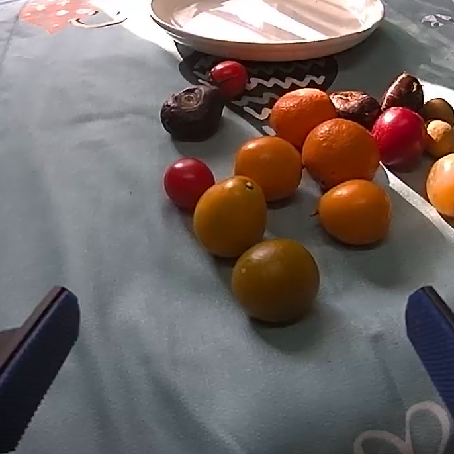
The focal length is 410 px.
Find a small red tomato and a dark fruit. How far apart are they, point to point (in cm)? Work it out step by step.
Small red tomato: at (187, 179), depth ~ 22.9 cm
Dark fruit: at (191, 112), depth ~ 27.8 cm
Difference in the image plane ~ 4.5 cm
Depth difference = 27.8 - 22.9 = 4.9 cm
Distance = sqrt(difference in the image plane**2 + depth difference**2) = sqrt(4.5**2 + 4.9**2) = 6.7 cm
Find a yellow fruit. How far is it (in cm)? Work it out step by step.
Pixel: (231, 208)
Edges: (198, 240), (262, 193)
Size in the image = sqrt((262 - 198)**2 + (240 - 193)**2) = 79 px
Actual size ~ 4.0 cm
Distance from the camera = focal length * actual size / size in the image = 410 * 4.0 / 79 = 20.8 cm
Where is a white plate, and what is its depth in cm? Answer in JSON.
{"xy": [239, 11], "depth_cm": 44.7}
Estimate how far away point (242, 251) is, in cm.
20.3
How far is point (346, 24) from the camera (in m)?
0.419
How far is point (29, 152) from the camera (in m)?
0.279
